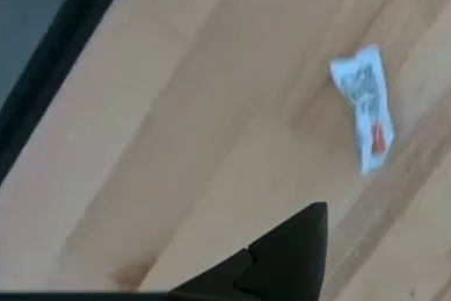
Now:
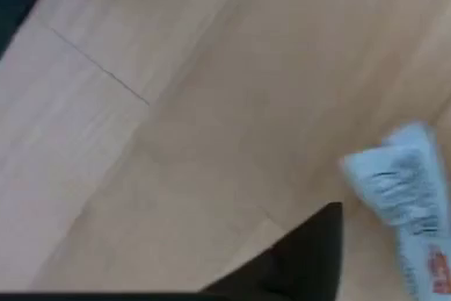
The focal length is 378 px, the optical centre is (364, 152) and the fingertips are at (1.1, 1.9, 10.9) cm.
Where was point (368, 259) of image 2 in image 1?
[331, 132]
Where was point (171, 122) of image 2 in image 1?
[204, 49]
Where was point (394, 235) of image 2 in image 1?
[353, 111]
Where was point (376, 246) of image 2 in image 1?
[338, 122]
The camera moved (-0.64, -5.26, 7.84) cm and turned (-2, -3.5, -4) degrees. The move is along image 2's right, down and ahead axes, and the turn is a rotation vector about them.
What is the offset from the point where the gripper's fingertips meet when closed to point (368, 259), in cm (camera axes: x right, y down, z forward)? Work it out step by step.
In image 1: (331, 132)
Lens distortion: small
With the camera's turn undone = (331, 132) rotated by (2, 3.5, 4) degrees = (356, 117)
Shift in y = 117 - 259 = -142 px
Pixels from centre = 117 - 152 = -35 px
Depth = (focal length * move down - pixels from centre * move ahead) / shift = (378 * (-5.26) - (-35) * 7.84) / (-142) = (-1988.28 - (-274.4)) / (-142) = -1713.88 / (-142) = 12.1 cm
Right of the camera = (x - centre x) * depth / focal length = (368 - 364) * 12.1 / 378 = 0.1 cm
Down from the camera = (y - centre y) * depth / focal length = (259 - 152) * 12.1 / 378 = 3.4 cm
From the fingertips = (right, down, depth) - fingertips = (0.1, 3.4, 12.1) - (1.1, 1.9, 10.9) = (-1.0, 1.5, 1.2) cm
Would closing now pinch that exact spot? no
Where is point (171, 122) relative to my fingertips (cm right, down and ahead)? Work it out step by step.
In image 1: (204, 49)
Lens distortion: small
With the camera's turn undone = (204, 49) rotated by (2, 3.5, 4) degrees = (237, 27)
Shift in y = 27 - 122 = -95 px
Pixels from centre = 27 - 152 = -125 px
Depth = (focal length * move down - pixels from centre * move ahead) / shift = (378 * (-5.26) - (-125) * 7.84) / (-95) = (-1988.28 - (-980)) / (-95) = -1008.28 / (-95) = 10.6 cm
Right of the camera = (x - centre x) * depth / focal length = (171 - 364) * 10.6 / 378 = -5.4 cm
Down from the camera = (y - centre y) * depth / focal length = (122 - 152) * 10.6 / 378 = -0.8 cm
From the fingertips = (right, down, depth) - fingertips = (-5.4, -0.8, 10.6) - (1.1, 1.9, 10.9) = (-6.5, -2.7, -0.3) cm
Would closing now pinch that exact spot? no
